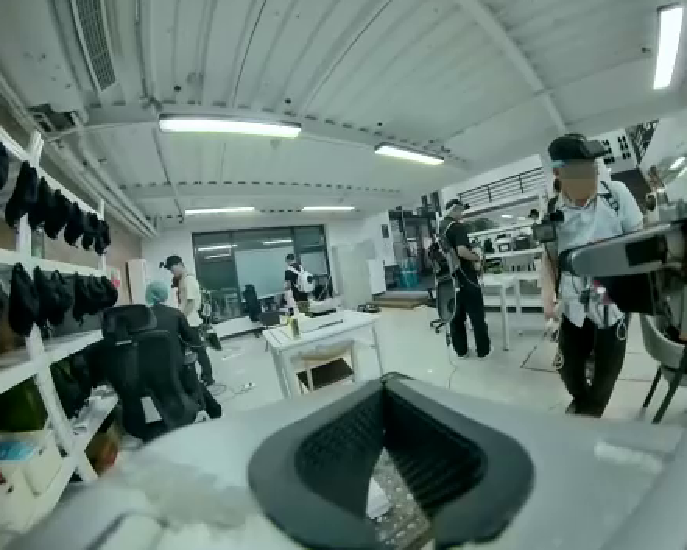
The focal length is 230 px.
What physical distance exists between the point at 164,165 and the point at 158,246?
237.5 cm

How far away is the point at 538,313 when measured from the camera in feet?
8.92

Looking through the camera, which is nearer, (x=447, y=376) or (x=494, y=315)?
(x=447, y=376)

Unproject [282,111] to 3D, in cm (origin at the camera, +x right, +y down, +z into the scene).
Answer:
(-66.0, -164.9, 207.3)

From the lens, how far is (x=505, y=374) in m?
1.67

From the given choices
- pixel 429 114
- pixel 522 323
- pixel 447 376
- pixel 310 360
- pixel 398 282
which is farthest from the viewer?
pixel 398 282

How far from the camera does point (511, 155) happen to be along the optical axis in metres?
3.01

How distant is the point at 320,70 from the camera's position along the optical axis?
5.256 feet

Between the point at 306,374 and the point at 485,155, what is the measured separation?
422.6 centimetres

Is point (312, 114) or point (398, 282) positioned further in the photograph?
point (398, 282)

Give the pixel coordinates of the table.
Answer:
[401, 530]

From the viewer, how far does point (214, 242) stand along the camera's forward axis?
4.73 m

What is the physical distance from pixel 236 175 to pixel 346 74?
234.0 cm

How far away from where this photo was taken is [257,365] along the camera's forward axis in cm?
318.9

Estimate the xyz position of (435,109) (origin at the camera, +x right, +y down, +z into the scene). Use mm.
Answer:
(1005, -1890, 2174)

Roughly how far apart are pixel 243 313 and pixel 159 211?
8.784 feet

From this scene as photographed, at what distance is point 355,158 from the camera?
329.3cm

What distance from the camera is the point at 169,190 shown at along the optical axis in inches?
121.25
